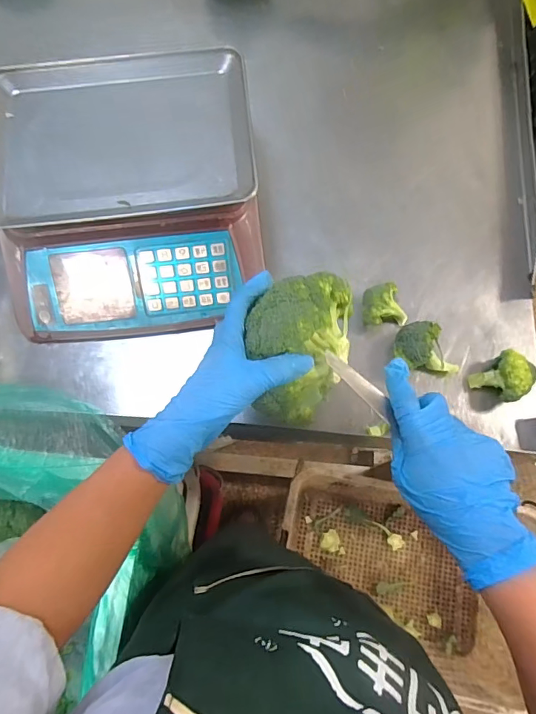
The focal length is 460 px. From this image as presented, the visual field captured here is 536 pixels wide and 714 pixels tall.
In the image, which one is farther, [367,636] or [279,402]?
[279,402]

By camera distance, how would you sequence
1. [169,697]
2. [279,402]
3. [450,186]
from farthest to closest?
[450,186]
[279,402]
[169,697]

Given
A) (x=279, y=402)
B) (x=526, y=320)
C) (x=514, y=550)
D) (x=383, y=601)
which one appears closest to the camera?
(x=514, y=550)

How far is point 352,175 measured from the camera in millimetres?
664

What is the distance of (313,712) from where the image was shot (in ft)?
0.799

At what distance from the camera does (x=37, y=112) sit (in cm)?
58.8

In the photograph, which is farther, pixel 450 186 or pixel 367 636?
pixel 450 186

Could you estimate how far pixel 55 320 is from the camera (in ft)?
1.880

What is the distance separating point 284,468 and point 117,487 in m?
0.946

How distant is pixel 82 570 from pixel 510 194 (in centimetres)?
70.4

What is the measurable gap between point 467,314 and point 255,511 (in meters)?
0.916

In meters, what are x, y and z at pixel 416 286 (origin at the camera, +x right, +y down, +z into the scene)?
(0.197, -0.092, 0.619)

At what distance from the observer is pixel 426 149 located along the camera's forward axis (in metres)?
0.680

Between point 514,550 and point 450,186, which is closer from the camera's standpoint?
point 514,550

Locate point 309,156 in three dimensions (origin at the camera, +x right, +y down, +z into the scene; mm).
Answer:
(59, -284, 668)

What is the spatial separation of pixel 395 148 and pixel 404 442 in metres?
0.483

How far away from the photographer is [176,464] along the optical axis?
0.362m

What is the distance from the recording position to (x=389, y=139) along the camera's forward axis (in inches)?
26.81

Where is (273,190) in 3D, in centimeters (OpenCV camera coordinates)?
(0.7, -23.7, 66.6)

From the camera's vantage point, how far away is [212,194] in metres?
0.550

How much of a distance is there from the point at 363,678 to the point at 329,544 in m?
1.025

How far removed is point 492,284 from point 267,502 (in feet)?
3.001

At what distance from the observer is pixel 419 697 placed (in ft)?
0.984
